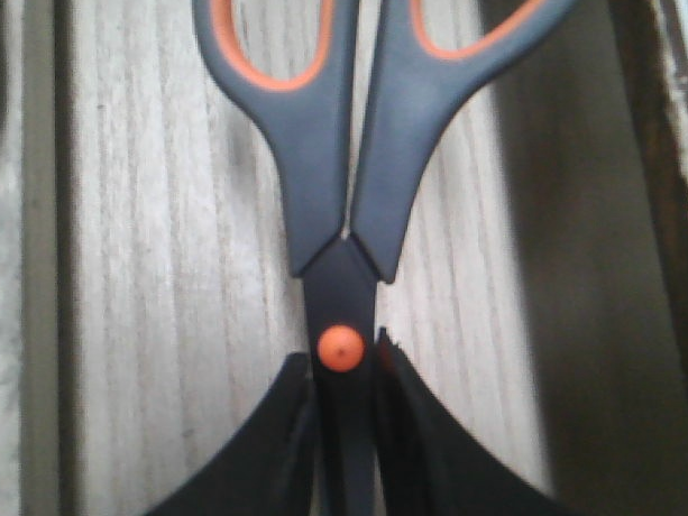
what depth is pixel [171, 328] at 0.156 meters from the camera.
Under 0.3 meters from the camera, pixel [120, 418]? Yes.
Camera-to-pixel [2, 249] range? Roughly 0.118 meters from the viewpoint.
